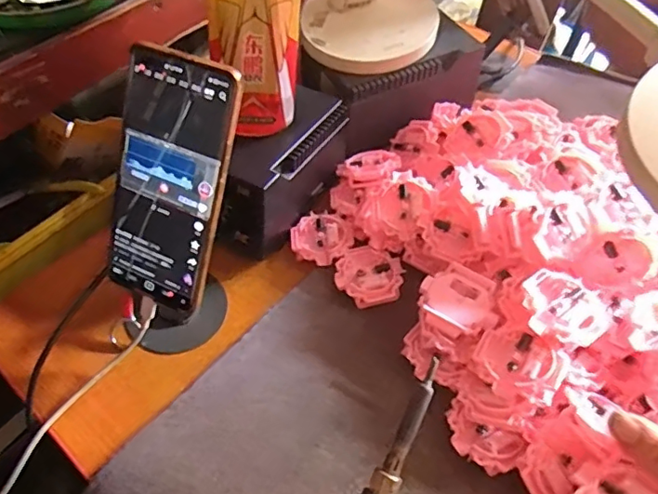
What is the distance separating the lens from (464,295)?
41.2cm

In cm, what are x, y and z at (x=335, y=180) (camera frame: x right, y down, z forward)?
(0.3, -6.1, 51.4)

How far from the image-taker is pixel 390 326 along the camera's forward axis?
43.1cm

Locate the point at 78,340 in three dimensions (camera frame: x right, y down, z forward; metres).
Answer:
(-0.196, 0.073, 0.401)

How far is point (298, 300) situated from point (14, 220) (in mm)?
297

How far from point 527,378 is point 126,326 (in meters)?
0.285

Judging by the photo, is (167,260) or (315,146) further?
(315,146)

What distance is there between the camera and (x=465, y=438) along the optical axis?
36.9 cm

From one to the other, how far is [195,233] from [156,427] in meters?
0.138

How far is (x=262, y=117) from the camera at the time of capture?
42.5 centimetres

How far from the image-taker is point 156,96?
0.675 meters

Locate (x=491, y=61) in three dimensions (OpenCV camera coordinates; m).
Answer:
(0.181, -0.213, 0.665)

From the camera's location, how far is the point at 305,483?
354 millimetres

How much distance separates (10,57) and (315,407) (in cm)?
32.0

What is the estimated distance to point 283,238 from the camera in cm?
47.8

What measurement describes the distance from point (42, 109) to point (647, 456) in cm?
43.8

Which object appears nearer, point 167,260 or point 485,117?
point 167,260

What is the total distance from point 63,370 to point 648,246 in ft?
1.385

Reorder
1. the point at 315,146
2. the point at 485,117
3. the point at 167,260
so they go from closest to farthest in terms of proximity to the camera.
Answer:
the point at 167,260 < the point at 315,146 < the point at 485,117

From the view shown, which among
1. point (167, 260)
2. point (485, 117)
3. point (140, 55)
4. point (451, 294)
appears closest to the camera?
point (140, 55)

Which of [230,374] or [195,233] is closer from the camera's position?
[195,233]

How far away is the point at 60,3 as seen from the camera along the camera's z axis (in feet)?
1.186

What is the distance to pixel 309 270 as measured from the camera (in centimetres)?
46.1
